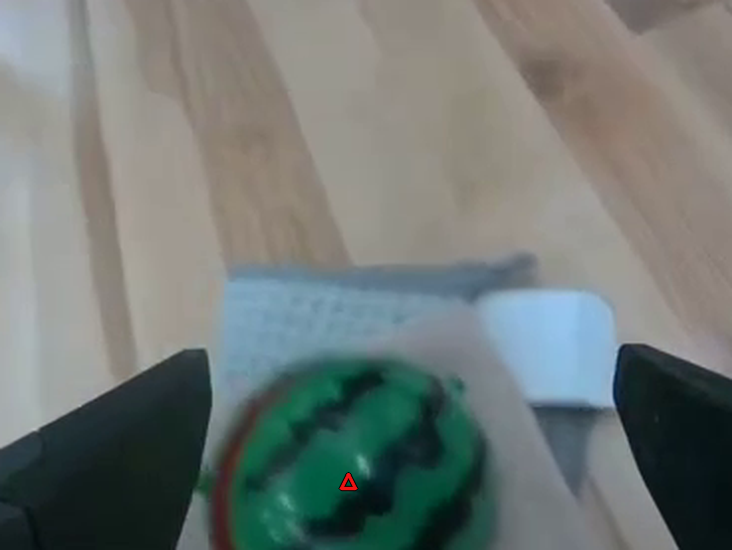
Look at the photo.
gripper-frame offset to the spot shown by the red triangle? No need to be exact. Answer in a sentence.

Your fingertips get to the spot shown by the red triangle if you move the hand 0 in left, 1 in down and 0 in forward.

